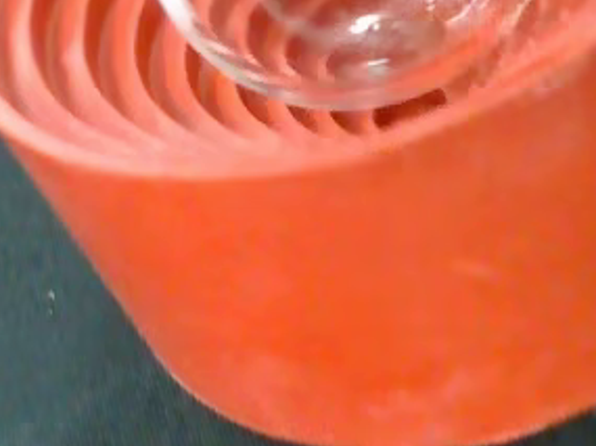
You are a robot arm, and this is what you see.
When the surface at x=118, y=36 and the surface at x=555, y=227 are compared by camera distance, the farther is the surface at x=118, y=36.
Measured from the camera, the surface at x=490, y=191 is 12.2 cm away.
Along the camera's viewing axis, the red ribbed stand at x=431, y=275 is 12.8 cm out.
